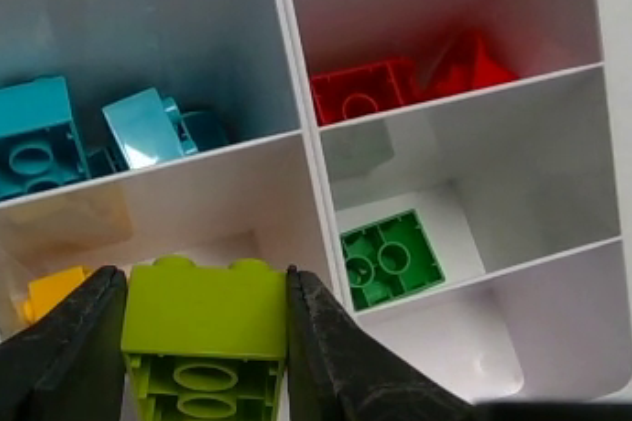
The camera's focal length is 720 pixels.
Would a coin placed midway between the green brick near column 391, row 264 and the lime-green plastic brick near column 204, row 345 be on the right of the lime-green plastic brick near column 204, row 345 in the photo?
yes
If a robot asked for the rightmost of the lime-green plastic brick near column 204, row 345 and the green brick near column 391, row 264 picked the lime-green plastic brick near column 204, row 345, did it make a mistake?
yes
